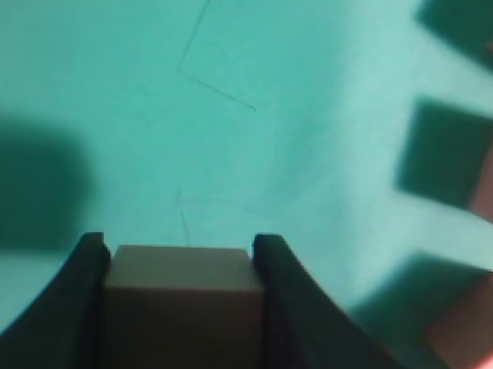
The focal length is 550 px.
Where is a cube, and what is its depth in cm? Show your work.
Pixel: (183, 331)
Edges: (105, 324), (262, 326)
Size in pixels = sqrt((262 - 105)^2 + (326 - 324)^2) = 157 px
True size: about 2.6 cm
Depth = focal length * true size / size in pixels = 550 * 2.6 / 157 = 9.1 cm
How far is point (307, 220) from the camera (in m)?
0.170
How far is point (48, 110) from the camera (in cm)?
17.3
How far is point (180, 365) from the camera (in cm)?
9.3
